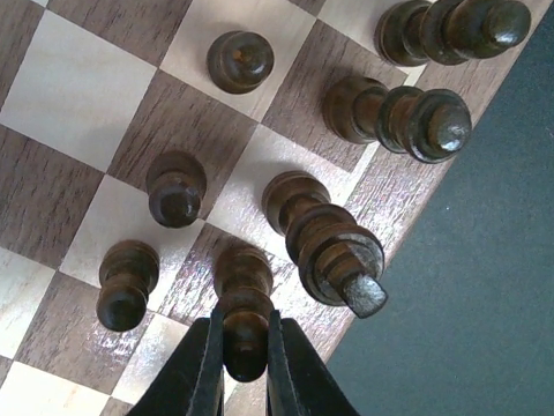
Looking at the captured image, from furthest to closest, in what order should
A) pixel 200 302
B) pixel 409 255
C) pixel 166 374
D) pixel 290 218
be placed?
pixel 409 255 → pixel 200 302 → pixel 290 218 → pixel 166 374

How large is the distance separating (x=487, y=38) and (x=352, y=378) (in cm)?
13.4

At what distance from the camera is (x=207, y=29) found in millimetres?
110

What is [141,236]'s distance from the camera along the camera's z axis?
0.12m

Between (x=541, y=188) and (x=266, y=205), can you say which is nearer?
(x=266, y=205)

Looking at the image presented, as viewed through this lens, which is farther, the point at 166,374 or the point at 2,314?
the point at 2,314

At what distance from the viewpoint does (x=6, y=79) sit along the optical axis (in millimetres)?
104

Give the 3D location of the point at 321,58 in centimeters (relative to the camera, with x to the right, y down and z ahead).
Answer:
(1.2, -3.9, 11.8)

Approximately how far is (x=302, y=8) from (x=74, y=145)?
0.07 metres

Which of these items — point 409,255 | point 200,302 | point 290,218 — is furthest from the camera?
point 409,255

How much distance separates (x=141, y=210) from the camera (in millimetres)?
120

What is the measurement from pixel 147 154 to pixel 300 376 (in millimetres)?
72

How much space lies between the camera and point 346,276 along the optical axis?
0.08m

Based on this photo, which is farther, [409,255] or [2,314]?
[409,255]

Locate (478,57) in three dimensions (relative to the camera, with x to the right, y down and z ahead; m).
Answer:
(0.039, -0.030, 0.090)

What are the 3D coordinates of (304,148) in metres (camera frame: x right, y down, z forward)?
(0.007, -0.016, 0.124)

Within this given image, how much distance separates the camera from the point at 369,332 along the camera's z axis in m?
0.17

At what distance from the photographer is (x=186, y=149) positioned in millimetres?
118

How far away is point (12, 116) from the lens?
4.20 inches

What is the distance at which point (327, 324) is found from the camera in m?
0.14

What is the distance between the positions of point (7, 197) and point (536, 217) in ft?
0.57

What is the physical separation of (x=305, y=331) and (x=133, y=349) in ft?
0.17

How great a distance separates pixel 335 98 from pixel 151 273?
2.57 inches
